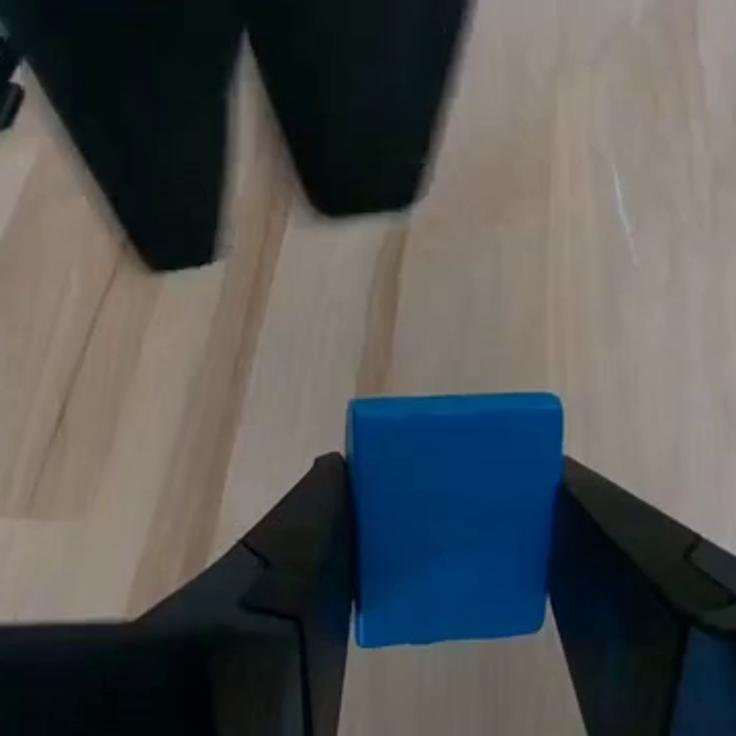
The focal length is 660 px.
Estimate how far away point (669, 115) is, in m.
0.216
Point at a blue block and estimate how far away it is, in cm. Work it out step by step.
Pixel: (454, 456)
Endpoints: (358, 523), (553, 516)
Apparent span = √((553 - 358)² + (523 - 516)²) = 195 px
Real span ≈ 2.7 cm
Distance = focal length · real span / apparent span = 660 · 2.7 / 195 = 9.1 cm
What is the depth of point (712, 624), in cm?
5.7
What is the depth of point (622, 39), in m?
0.235
